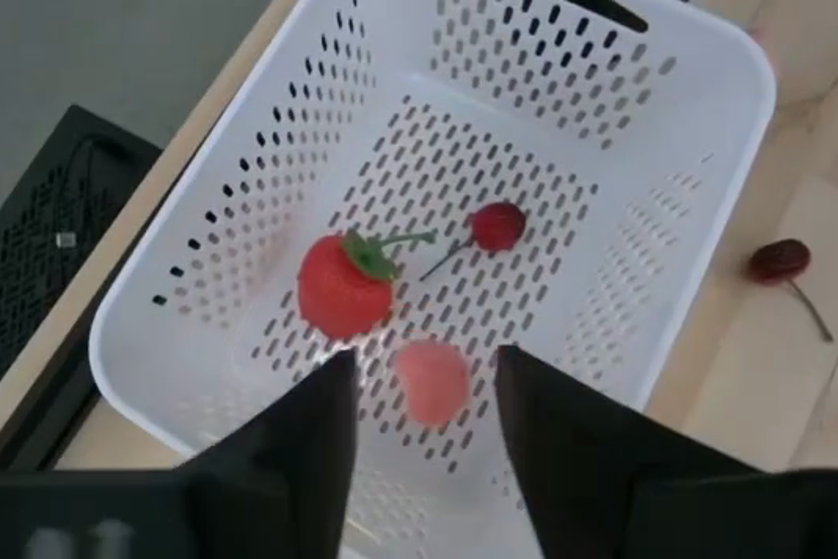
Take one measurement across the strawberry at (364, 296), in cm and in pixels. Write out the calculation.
Actual size ≈ 3.8 cm
Edges: (364, 332), (366, 240)
Size in the image = √((366 - 364)² + (332 - 240)²) = 92 px
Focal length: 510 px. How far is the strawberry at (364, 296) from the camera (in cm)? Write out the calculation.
Depth = focal length × actual size / size in the image = 510 × 3.8 / 92 = 21.1 cm
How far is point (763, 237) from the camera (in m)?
0.23
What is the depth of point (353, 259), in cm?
20.2
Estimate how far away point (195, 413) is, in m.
0.17
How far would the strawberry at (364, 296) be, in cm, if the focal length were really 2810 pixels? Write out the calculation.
Depth = focal length × actual size / size in the image = 2810 × 3.8 / 92 = 116.1 cm
